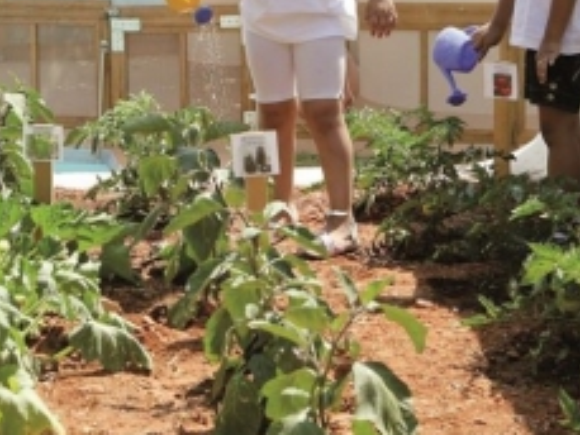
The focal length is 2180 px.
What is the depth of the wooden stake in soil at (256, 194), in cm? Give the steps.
Endpoints: (256, 175), (256, 214)
Physical span: about 10.5 cm
Apparent span = 214 - 175 = 39 px
Distance from the camera = focal length * physical span / apparent span = 2180 * 10.5 / 39 = 586.9 cm
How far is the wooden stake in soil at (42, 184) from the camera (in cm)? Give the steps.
Endpoints: (42, 160), (44, 204)
Physical span: about 13.5 cm
Apparent span = sqrt((44 - 42)^2 + (204 - 160)^2) = 44 px
Distance from the camera = focal length * physical span / apparent span = 2180 * 13.5 / 44 = 668.9 cm
